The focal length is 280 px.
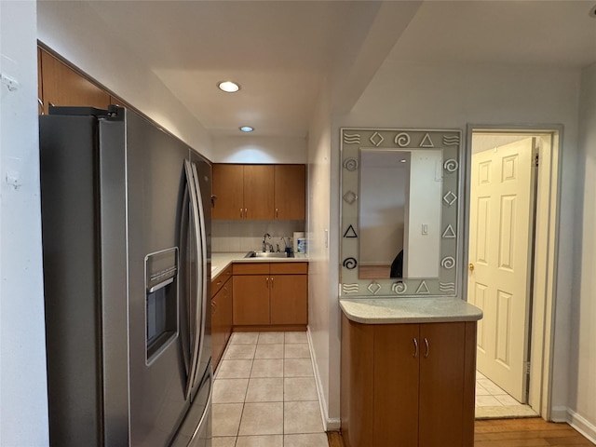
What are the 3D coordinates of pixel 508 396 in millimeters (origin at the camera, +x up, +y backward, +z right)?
(-1371, -2186, 1674)

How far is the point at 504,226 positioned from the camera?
2234 millimetres

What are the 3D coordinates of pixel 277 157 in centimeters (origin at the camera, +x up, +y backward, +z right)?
(88, -368, -28)

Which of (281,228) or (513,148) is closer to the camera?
(513,148)

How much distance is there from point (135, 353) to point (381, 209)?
5.17 ft

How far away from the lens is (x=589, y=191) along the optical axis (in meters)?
1.81

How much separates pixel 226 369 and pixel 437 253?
214 cm

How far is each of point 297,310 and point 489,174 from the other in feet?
8.12

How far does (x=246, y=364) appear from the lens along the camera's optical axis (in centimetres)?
270

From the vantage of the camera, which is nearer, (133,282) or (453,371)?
(133,282)

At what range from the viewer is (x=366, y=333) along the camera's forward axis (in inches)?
60.9

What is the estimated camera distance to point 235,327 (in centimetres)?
343

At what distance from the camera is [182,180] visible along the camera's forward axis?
3.10ft

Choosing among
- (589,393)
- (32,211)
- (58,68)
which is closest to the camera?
(32,211)

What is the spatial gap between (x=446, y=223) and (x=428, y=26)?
1172 millimetres

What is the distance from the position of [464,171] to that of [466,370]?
1238 mm

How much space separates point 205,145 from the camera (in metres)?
3.29

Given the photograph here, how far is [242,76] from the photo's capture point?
202 centimetres

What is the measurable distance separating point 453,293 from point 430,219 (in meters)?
0.54

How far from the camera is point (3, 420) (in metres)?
0.51

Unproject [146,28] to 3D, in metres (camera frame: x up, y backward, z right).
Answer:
(1.04, -1.47, -0.81)

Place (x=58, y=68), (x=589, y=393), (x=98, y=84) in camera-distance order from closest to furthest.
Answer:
(x=58, y=68)
(x=98, y=84)
(x=589, y=393)

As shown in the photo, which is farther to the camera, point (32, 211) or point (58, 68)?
point (58, 68)
